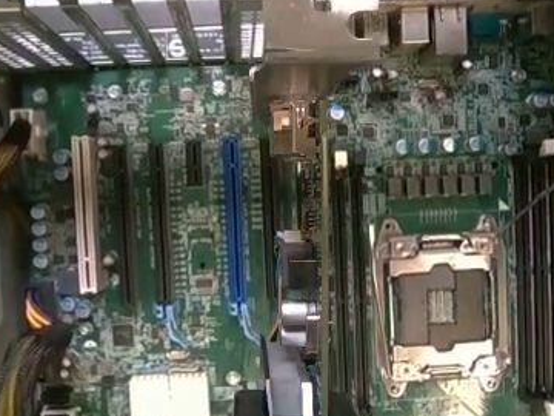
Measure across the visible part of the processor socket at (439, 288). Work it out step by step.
Physical size ≈ 8.2 cm
Opposite edges: (437, 235), (445, 378)
Size in the image = √((445 − 437)² + (378 − 235)²) = 143 px
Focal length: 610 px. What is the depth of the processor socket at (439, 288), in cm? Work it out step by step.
Depth = focal length × physical size ÷ size in the image = 610 × 8.2 ÷ 143 = 35.0 cm
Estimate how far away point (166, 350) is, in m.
0.345
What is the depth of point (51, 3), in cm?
23.1
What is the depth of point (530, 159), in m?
0.342
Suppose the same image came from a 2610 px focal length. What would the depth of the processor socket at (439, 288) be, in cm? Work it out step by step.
Depth = focal length × physical size ÷ size in the image = 2610 × 8.2 ÷ 143 = 149.7 cm
